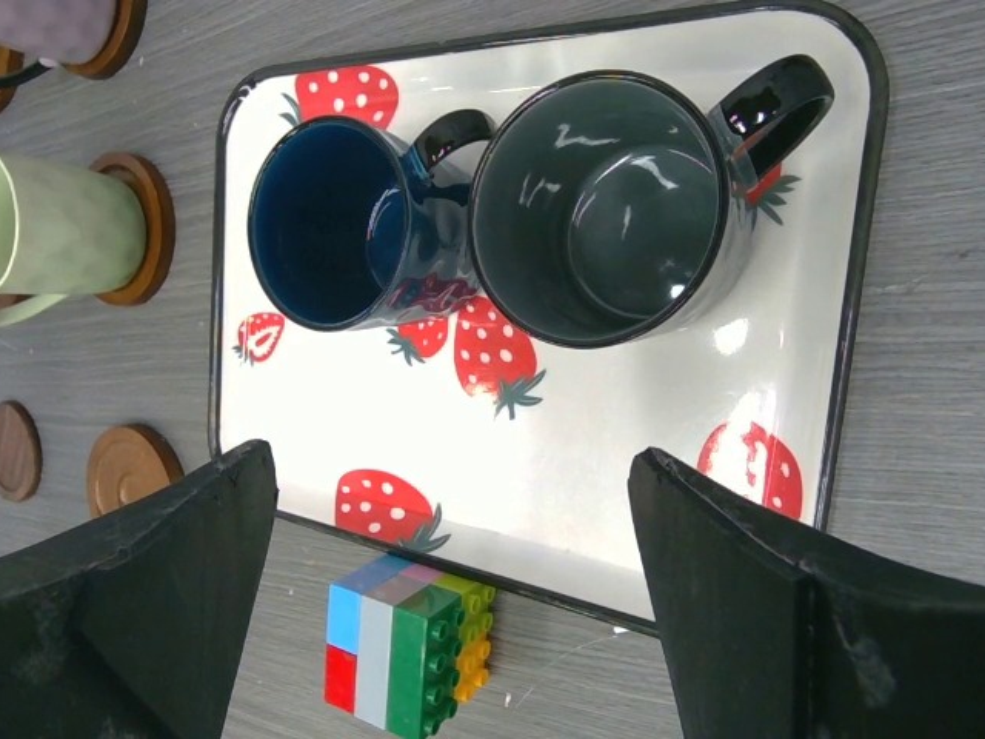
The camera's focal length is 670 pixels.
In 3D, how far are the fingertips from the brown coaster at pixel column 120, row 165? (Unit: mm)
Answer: Approx. 436 mm
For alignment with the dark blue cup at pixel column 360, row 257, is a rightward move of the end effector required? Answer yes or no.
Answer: No
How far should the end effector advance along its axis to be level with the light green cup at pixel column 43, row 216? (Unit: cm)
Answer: Approx. 24.7 cm
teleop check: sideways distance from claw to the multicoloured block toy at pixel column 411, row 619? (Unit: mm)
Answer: Left: 21 mm
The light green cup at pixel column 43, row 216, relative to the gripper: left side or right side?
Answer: Left
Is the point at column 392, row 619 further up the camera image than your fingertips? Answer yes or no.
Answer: No
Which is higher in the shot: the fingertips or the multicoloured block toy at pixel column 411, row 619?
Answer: The fingertips
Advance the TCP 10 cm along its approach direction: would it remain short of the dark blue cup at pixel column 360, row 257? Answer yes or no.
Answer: Yes
